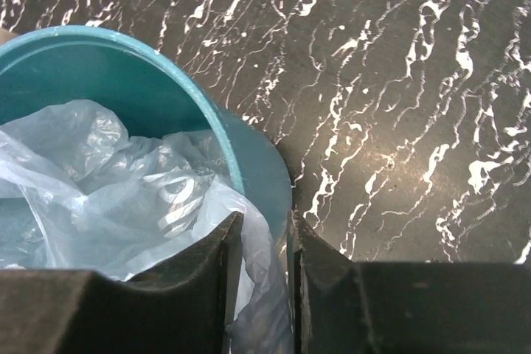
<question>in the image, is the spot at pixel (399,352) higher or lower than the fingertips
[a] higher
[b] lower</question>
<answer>b</answer>
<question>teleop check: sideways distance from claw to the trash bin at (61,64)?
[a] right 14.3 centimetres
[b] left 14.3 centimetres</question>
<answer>b</answer>
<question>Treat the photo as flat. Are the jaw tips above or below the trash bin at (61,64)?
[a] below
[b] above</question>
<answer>a</answer>
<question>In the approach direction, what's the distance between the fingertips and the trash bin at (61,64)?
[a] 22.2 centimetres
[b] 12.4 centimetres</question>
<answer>b</answer>
